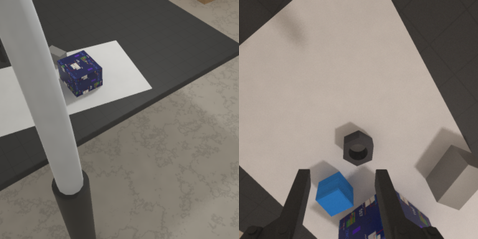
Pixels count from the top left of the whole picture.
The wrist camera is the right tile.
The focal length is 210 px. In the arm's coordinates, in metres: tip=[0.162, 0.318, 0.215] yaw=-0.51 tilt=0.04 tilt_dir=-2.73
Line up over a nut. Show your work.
Nut: at (359, 155)
Going straight down, the gripper lands at: (345, 114)
Offset right in the picture: about 0.020 m
Offset up in the picture: about -0.056 m
Picture right, in the arm's axes = (cos(yaw), sin(yaw)) = (cos(-0.51), sin(-0.51)) = (0.873, -0.488)
Picture up, in the arm's axes = (-sin(yaw), cos(yaw)) = (0.488, 0.873)
Move = offset right * picture right + offset up * picture up = 0.020 * (0.873, -0.488) + (-0.056) * (0.488, 0.873) = (-0.010, -0.059) m
Goal = tip + move = (0.162, 0.318) + (-0.010, -0.059) = (0.152, 0.259) m
Distance to move = sqrt((-0.010)^2 + (-0.059)^2) = 0.060 m
Lined up already (within 0.02 m)? 0.060 >= 0.02, so no
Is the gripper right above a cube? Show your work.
Cube: at (335, 194)
Going straight down, the gripper lands at: (345, 114)
Offset right in the picture: about -0.012 m
Offset up in the picture: about -0.101 m
Picture right, in the arm's axes = (cos(yaw), sin(yaw)) = (cos(-0.51), sin(-0.51)) = (0.873, -0.488)
Picture up, in the arm's axes = (-sin(yaw), cos(yaw)) = (0.488, 0.873)
Move = offset right * picture right + offset up * picture up = -0.012 * (0.873, -0.488) + (-0.101) * (0.488, 0.873) = (-0.060, -0.082) m
Goal = tip + move = (0.162, 0.318) + (-0.060, -0.082) = (0.102, 0.236) m
Distance to move = sqrt((-0.060)^2 + (-0.082)^2) = 0.102 m
Lined up (within 0.02 m)? 0.102 >= 0.02, so no
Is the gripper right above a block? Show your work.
Block: at (456, 177)
Going straight down, the gripper lands at: (345, 114)
Offset right in the picture: about 0.137 m
Offset up in the picture: about -0.062 m
Picture right, in the arm's axes = (cos(yaw), sin(yaw)) = (cos(-0.51), sin(-0.51)) = (0.873, -0.488)
Picture up, in the arm's axes = (-sin(yaw), cos(yaw)) = (0.488, 0.873)
Move = offset right * picture right + offset up * picture up = 0.137 * (0.873, -0.488) + (-0.062) * (0.488, 0.873) = (0.089, -0.121) m
Goal = tip + move = (0.162, 0.318) + (0.089, -0.121) = (0.251, 0.197) m
Distance to move = sqrt(0.089^2 + (-0.121)^2) = 0.150 m
Lined up (within 0.02 m)? 0.150 >= 0.02, so no
